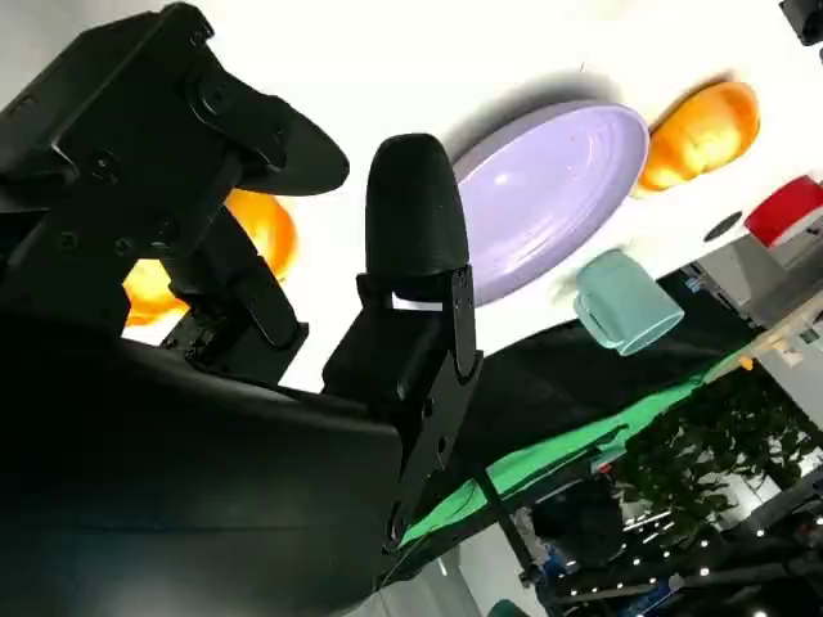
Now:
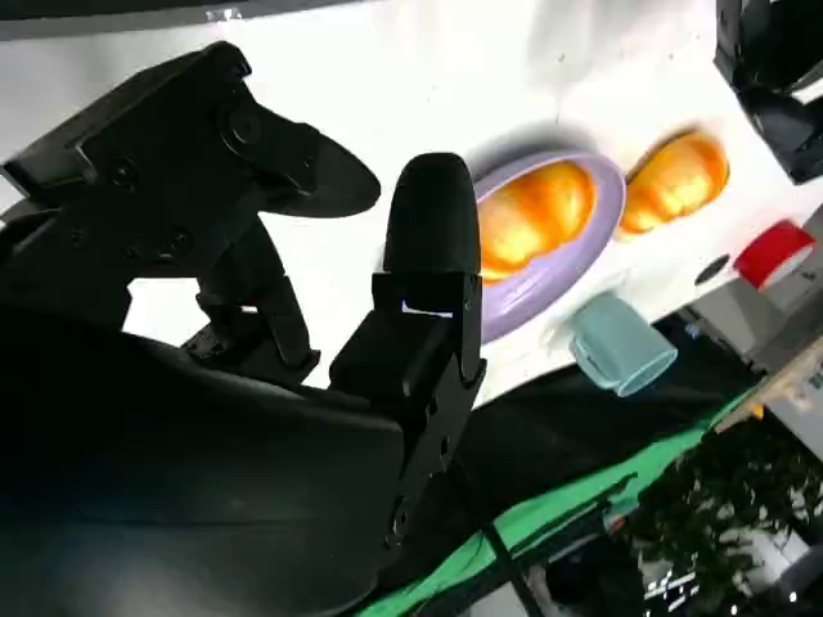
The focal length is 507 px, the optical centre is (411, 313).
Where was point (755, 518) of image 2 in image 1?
[733, 463]
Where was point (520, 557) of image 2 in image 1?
[509, 499]
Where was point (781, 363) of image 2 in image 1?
[777, 319]
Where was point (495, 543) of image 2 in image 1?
[487, 489]
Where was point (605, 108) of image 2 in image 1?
[634, 53]
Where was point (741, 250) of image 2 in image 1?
[754, 207]
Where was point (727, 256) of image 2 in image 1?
[739, 214]
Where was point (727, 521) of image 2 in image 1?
[706, 465]
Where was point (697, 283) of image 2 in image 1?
[706, 240]
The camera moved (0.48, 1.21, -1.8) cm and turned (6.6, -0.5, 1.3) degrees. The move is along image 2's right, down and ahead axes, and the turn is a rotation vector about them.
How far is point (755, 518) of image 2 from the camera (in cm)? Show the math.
Match in image 1: (733, 463)
Lens distortion: small
Corrected for the turn = (733, 463) rotated by (-6.6, 0.5, -1.3) degrees = (757, 522)
Parallax in y = 522 - 518 = 4 px, too small to triangulate
Depth by eye ~ 334.2 cm
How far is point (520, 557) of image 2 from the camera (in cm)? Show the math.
Match in image 1: (509, 499)
Lens distortion: small
Corrected for the turn = (509, 499) rotated by (-6.6, 0.5, -1.3) degrees = (524, 566)
Parallax in y = 566 - 557 = 9 px, too small to triangulate
Depth by eye ~ 115.7 cm
